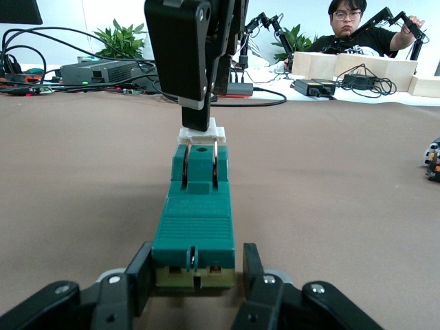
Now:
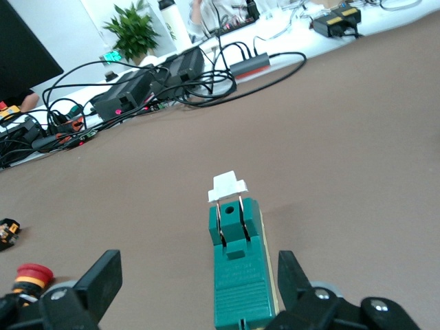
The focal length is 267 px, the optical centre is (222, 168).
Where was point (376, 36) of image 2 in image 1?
[347, 103]
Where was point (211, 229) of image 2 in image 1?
[176, 158]
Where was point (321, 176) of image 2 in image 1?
[293, 170]
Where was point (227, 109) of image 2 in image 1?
hidden
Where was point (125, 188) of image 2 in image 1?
[68, 136]
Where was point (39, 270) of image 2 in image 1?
out of view
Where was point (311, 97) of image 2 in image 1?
[288, 121]
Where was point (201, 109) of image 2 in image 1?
[176, 104]
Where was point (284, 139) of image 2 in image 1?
[259, 140]
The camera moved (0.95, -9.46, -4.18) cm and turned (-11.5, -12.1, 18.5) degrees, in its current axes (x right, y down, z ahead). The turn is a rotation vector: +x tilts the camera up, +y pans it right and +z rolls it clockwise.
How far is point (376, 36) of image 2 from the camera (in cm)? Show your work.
Match in image 1: (347, 103)
Lens distortion: small
Without the rotation = (347, 103) rotated by (11.5, 12.1, -18.5) degrees = (396, -27)
Disparity in y = -27 - 36 = -63 px
Pixels from centre = -27 - 168 = -195 px
Depth = (focal length · move down - pixels from centre · move ahead) / disparity = (267 · (-9.46) - (-195) · (-4.18)) / (-63) = (-2525.82 - 815.1) / (-63) = -3340.92 / (-63) = 53.0 cm
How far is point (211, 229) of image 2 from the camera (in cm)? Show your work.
Match in image 1: (176, 158)
Lens distortion: small
Without the rotation = (176, 158) rotated by (11.5, 12.1, -18.5) degrees = (222, 111)
Disparity in y = 111 - 229 = -118 px
Pixels from centre = 111 - 168 = -57 px
Depth = (focal length · move down - pixels from centre · move ahead) / disparity = (267 · (-9.46) - (-57) · (-4.18)) / (-118) = (-2525.82 - 238.26) / (-118) = -2764.08 / (-118) = 23.4 cm
